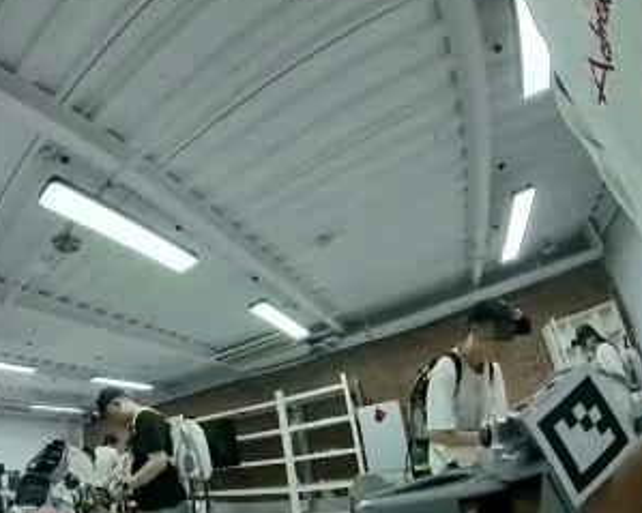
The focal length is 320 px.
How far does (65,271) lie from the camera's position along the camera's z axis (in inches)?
92.05

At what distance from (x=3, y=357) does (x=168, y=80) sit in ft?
14.848

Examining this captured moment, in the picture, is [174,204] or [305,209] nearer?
[174,204]

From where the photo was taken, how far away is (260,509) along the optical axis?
150.11 inches

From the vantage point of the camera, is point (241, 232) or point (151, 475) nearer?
point (151, 475)

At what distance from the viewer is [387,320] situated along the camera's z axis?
4917 millimetres

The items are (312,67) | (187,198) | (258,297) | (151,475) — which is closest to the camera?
(151,475)

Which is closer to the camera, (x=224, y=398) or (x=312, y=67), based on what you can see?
(x=312, y=67)

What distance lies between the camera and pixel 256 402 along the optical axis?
4.862 metres

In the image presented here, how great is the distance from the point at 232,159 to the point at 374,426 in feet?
11.311

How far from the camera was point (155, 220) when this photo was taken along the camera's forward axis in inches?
91.23

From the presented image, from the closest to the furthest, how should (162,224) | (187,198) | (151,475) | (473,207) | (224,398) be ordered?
(151,475) → (187,198) → (162,224) → (473,207) → (224,398)

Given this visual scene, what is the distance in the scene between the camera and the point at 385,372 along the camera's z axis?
469.3cm

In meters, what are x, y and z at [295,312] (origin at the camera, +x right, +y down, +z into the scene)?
(-0.317, 0.717, 4.300)

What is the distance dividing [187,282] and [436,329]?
3.530 metres

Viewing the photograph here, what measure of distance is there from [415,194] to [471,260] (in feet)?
5.500

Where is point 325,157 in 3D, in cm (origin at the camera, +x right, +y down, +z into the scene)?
(4.7, -68.6, 241.9)

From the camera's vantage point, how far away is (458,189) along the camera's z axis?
3.142m

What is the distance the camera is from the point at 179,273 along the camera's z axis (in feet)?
9.738

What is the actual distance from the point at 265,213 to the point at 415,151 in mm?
1222

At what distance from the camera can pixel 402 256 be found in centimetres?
388.4

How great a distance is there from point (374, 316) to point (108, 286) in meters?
3.713

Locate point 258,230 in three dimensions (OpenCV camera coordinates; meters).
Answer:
(-0.515, -0.230, 2.833)
